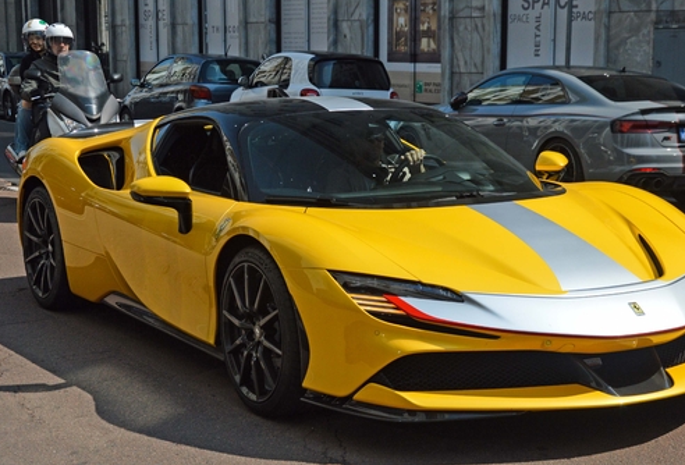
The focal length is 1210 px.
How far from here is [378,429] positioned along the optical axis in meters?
4.94

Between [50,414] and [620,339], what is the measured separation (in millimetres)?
2472

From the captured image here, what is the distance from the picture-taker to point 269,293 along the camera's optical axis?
494 cm

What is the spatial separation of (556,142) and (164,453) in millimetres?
8725

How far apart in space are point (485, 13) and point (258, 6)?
813 centimetres

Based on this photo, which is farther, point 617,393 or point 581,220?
point 581,220

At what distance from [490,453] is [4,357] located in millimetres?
2833

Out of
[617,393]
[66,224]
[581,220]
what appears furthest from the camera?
[66,224]

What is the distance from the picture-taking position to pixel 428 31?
24.3 metres

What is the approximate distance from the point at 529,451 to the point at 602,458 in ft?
0.90

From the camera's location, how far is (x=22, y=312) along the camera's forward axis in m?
7.29

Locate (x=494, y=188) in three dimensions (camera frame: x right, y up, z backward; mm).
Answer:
(712, 205, -5662)

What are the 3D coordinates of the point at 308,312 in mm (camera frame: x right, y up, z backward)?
(-131, -307, -4659)

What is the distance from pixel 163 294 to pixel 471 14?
17900 millimetres

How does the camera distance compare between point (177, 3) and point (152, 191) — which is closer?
point (152, 191)

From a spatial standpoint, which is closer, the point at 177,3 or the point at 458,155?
the point at 458,155

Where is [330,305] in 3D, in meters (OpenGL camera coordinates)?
(-0.04, -0.27, -4.56)

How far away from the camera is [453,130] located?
242 inches

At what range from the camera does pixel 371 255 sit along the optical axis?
4615 millimetres

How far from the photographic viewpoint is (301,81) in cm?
1681

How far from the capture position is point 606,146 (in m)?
12.1

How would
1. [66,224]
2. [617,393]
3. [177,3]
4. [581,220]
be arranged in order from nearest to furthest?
[617,393]
[581,220]
[66,224]
[177,3]

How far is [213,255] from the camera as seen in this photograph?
5.32 meters
